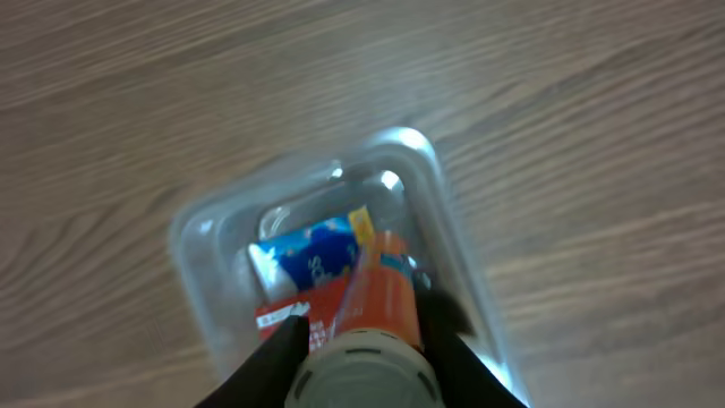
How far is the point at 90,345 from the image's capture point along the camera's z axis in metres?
0.276

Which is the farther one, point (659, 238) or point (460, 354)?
point (659, 238)

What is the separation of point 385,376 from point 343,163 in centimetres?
20.8

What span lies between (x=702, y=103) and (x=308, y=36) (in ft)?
0.923

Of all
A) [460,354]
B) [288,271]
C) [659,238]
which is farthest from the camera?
[659,238]

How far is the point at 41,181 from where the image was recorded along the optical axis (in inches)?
10.68

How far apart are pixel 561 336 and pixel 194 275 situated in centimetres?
27.3

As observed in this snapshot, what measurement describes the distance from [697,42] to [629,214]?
0.417ft

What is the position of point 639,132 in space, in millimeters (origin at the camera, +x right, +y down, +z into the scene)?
(195, -52, 258)

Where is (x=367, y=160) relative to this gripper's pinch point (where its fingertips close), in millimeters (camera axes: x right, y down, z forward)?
(4, -66, 169)

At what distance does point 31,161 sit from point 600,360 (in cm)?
44.6

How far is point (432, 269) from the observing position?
266mm

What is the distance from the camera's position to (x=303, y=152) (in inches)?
10.42

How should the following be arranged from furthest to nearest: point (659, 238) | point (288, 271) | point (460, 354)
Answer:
point (659, 238) > point (288, 271) > point (460, 354)

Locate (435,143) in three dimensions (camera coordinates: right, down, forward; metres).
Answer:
(0.051, -0.044, 0.262)

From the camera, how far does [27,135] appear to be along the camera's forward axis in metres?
0.270

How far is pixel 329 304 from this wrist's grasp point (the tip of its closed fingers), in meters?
0.110

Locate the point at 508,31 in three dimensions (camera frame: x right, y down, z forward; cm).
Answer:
(10.1, -12.2, 25.7)

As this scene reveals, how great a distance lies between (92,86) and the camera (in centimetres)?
26.7

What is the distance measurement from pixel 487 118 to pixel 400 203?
0.086 m

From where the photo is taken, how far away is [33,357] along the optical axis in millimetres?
278

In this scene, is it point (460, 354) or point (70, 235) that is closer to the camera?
point (460, 354)

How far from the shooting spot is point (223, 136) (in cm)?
26.6

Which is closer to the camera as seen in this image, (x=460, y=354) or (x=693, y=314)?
(x=460, y=354)

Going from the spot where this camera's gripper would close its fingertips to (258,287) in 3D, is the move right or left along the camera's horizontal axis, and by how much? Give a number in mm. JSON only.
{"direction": "left", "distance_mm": 75}

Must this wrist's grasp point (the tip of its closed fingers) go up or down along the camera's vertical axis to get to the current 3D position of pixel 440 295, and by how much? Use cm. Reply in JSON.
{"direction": "down", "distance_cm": 3.2}

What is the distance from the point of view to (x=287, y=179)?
26.6cm
